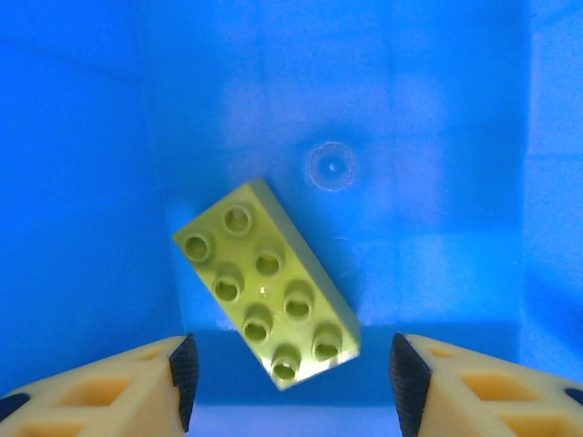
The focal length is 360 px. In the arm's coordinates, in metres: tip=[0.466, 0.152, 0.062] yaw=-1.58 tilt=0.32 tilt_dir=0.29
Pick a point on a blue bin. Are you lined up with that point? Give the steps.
Blue bin: at (412, 127)
Spot straight below the gripper: (298, 325)
Error right in the image ~ 0.036 m
Error up in the image ~ 0.060 m
Image right, in the arm's axes = (cos(yaw), sin(yaw)) = (cos(-1.58), sin(-1.58)) = (-0.009, -1.000)
Image up, in the arm's axes = (-sin(yaw), cos(yaw)) = (1.000, -0.009)
Move = error right * image right + error up * image up = 0.036 * (-0.009, -1.000) + 0.060 * (1.000, -0.009) = (0.060, -0.037) m
Goal = tip + move = (0.466, 0.152) + (0.060, -0.037) = (0.526, 0.115) m
Distance to move = sqrt(0.060**2 + (-0.037)**2) = 0.070 m
Lined up (within 0.02 m)? 0.070 >= 0.02, so no
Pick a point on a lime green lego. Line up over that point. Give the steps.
Lime green lego: at (243, 246)
Spot straight below the gripper: (298, 325)
Error right in the image ~ -0.016 m
Error up in the image ~ 0.025 m
Image right, in the arm's axes = (cos(yaw), sin(yaw)) = (cos(-1.58), sin(-1.58)) = (-0.009, -1.000)
Image up, in the arm's axes = (-sin(yaw), cos(yaw)) = (1.000, -0.009)
Move = error right * image right + error up * image up = -0.016 * (-0.009, -1.000) + 0.025 * (1.000, -0.009) = (0.025, 0.016) m
Goal = tip + move = (0.466, 0.152) + (0.025, 0.016) = (0.491, 0.168) m
Distance to move = sqrt(0.025**2 + 0.016**2) = 0.030 m
Lined up before the move (within 0.02 m)? 0.030 >= 0.02, so no
